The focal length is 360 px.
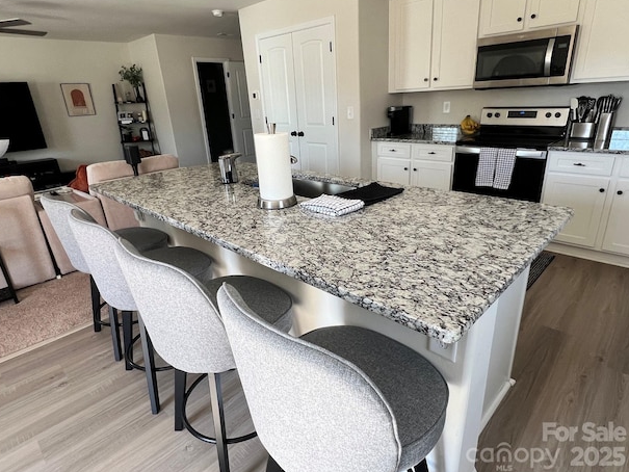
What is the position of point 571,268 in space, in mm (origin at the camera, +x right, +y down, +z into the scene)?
(2020, 258, 2840)

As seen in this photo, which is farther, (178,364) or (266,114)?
(266,114)

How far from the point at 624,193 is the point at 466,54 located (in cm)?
175

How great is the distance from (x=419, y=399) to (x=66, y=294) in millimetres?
2924

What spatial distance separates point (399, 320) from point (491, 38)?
131 inches

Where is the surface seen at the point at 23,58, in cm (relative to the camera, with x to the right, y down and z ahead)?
(-407, -248, 510)

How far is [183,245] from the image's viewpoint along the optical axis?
6.86ft

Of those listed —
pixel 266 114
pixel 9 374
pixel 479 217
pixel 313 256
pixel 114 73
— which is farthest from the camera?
pixel 114 73

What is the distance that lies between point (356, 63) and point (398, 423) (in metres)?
3.31

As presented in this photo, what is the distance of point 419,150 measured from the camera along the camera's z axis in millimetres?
3572

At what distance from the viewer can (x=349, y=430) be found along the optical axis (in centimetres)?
59

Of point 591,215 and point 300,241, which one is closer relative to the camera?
point 300,241

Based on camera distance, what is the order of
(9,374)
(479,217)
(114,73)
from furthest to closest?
1. (114,73)
2. (9,374)
3. (479,217)

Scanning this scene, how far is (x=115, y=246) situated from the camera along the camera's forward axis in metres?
1.09

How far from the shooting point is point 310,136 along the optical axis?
4112 millimetres

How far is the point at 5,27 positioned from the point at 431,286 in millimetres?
4464

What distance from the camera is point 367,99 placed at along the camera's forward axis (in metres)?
3.61

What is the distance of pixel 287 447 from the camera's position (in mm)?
745

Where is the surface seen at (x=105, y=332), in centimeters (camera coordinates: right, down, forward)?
(-136, 63, 238)

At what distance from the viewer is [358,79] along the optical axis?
11.4 feet

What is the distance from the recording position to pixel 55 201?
160 cm

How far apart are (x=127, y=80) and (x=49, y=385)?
527cm
